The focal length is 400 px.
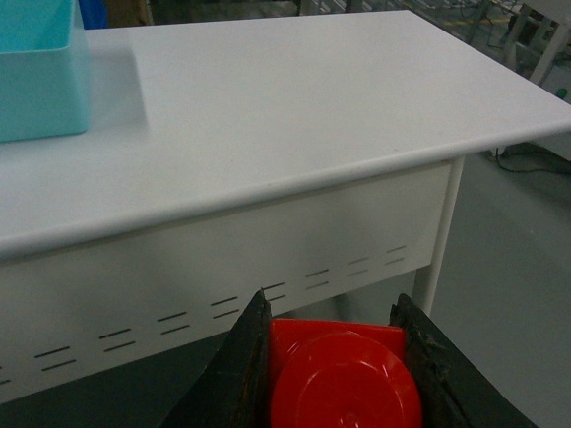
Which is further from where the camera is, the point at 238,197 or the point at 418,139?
the point at 418,139

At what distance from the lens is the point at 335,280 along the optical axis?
0.772 metres

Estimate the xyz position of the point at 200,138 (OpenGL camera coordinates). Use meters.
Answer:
(-0.103, 0.092, -0.480)

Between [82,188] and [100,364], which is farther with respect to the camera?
[100,364]

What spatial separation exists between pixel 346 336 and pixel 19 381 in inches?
27.44

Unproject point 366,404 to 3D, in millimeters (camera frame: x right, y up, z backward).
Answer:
(14, -33, -68)

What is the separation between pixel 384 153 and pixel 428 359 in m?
0.433

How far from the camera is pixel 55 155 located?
436 millimetres

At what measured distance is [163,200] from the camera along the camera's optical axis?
0.399 metres

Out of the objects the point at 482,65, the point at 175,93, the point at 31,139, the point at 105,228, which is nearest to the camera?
the point at 105,228

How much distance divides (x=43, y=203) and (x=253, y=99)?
295mm

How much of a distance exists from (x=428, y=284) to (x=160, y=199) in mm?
713

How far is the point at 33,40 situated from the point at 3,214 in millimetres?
339

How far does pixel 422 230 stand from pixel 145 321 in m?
0.551

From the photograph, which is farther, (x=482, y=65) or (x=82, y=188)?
(x=482, y=65)

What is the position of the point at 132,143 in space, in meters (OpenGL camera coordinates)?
(-0.178, 0.082, -0.461)

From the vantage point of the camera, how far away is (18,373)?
584 mm

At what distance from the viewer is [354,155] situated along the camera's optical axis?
0.478m

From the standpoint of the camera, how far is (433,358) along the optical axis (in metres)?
0.075

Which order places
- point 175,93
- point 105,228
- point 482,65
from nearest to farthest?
point 105,228 < point 175,93 < point 482,65

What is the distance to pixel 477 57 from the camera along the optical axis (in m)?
0.715

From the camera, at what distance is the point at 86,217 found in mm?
377

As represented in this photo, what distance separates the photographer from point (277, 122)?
1.701 ft
